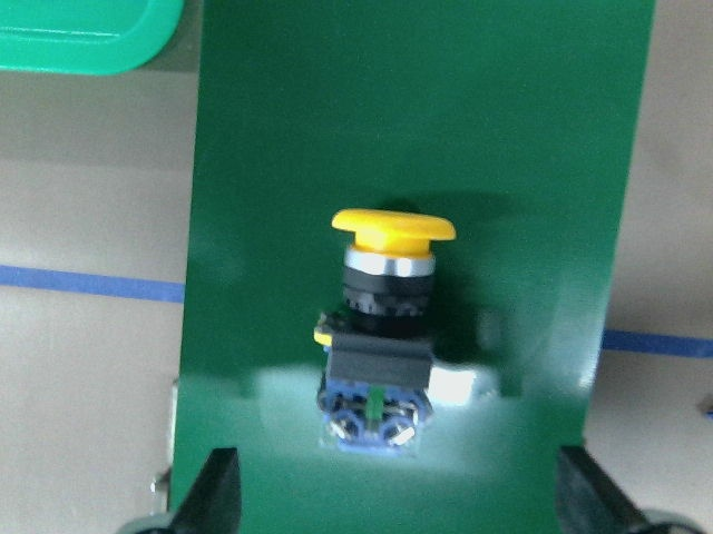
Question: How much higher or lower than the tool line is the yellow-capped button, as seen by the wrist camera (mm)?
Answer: up: 68

